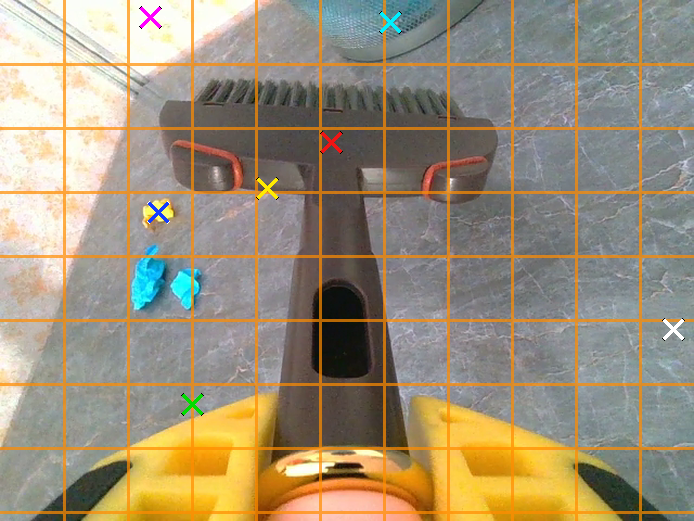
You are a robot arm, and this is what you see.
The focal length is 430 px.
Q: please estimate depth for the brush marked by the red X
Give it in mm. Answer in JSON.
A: {"answer_mm": 162}
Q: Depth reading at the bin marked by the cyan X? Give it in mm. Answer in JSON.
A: {"answer_mm": 328}
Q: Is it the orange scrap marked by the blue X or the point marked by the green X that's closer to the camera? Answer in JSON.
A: {"answer": "point marked by the green X"}
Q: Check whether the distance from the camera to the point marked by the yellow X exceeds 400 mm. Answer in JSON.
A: {"answer": false}
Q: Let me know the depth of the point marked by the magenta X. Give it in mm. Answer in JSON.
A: {"answer_mm": 653}
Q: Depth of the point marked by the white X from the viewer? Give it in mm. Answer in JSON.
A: {"answer_mm": 183}
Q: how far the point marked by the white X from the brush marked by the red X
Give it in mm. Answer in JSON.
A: {"answer_mm": 168}
